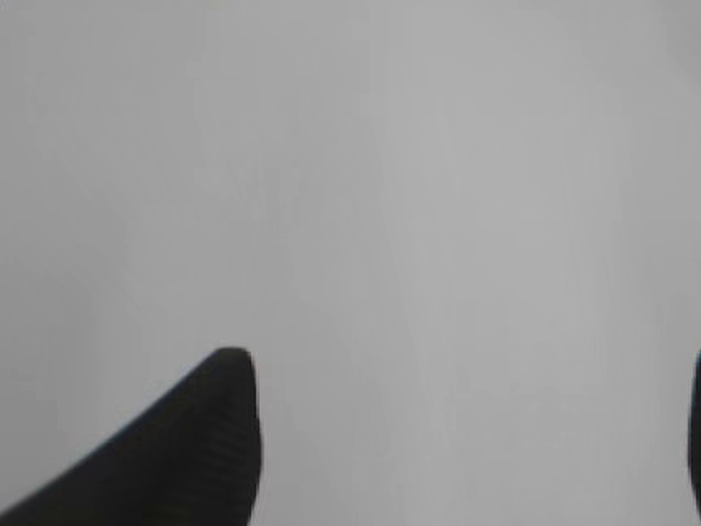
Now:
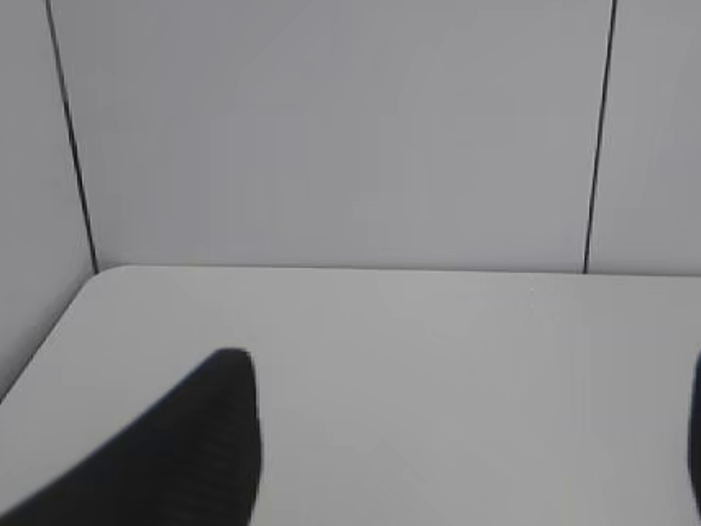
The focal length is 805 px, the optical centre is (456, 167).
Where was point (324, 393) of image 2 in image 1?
out of view
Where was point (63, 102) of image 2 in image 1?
out of view
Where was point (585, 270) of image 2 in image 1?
out of view
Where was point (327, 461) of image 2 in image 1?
[295, 34]
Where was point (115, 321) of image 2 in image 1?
out of view
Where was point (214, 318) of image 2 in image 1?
out of view
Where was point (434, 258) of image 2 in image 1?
out of view
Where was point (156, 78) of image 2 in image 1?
out of view
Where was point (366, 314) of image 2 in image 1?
out of view
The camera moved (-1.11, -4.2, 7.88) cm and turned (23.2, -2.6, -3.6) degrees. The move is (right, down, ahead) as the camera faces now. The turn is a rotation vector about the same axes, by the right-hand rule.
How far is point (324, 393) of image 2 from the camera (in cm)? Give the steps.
Match in image 1: out of view, so can't triangulate
Depth ≈ 53.6 cm
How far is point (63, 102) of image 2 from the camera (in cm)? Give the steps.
Match in image 1: out of view, so can't triangulate
Depth ≈ 61.1 cm
